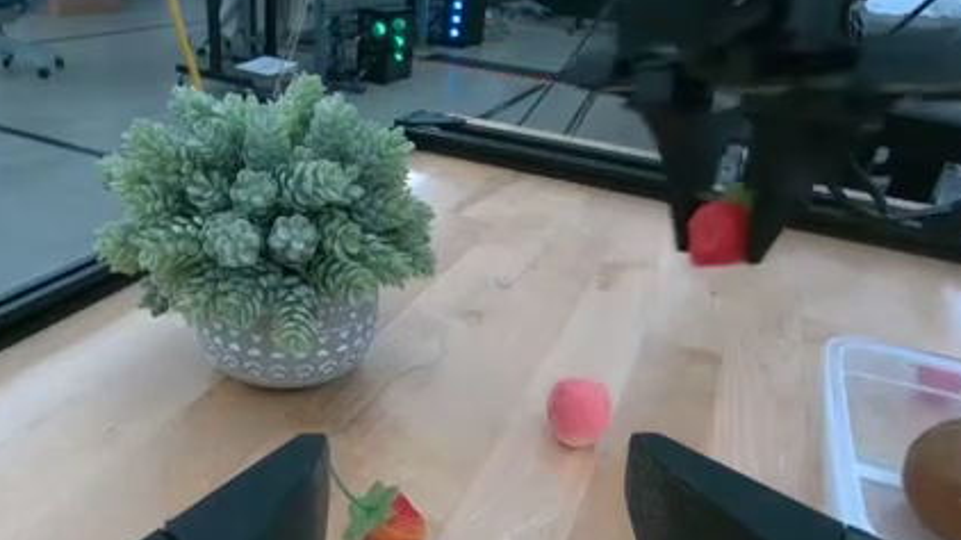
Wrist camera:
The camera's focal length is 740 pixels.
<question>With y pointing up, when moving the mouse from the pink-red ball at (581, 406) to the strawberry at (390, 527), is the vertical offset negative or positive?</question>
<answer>negative</answer>
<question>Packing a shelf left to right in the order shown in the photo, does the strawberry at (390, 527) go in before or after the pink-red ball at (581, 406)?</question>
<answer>before</answer>
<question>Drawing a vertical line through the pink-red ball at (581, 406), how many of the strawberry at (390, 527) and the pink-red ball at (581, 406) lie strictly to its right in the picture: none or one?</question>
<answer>none</answer>
